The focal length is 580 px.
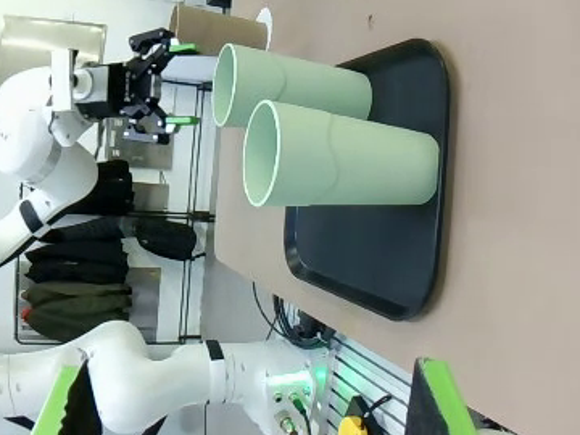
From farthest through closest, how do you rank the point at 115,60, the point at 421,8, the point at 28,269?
the point at 115,60 → the point at 28,269 → the point at 421,8

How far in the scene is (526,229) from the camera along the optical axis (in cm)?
40.8

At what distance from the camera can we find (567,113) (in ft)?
1.220

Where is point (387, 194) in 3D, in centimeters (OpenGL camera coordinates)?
(8.3, 2.0, -49.4)

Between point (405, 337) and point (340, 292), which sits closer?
point (405, 337)

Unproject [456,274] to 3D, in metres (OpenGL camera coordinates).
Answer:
(0.142, -0.048, -0.482)

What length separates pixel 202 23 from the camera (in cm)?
89.0

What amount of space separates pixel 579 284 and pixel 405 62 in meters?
0.298

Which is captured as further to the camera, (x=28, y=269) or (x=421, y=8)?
(x=28, y=269)

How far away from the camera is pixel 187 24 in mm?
880

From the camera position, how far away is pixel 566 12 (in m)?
0.368

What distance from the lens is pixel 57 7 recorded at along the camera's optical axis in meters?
3.897

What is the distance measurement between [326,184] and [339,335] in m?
0.556

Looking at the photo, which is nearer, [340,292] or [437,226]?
[437,226]

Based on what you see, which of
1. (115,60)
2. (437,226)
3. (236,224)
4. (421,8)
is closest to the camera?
(437,226)

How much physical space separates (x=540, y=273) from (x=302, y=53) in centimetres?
52.8

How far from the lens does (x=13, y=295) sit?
3.892 metres

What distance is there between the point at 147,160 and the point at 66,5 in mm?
1329

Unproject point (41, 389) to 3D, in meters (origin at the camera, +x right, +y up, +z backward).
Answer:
(-0.434, -0.305, -0.936)

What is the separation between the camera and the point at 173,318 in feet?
14.255

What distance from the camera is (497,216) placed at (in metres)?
0.439

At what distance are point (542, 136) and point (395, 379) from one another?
501mm

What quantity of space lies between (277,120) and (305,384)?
66.5cm
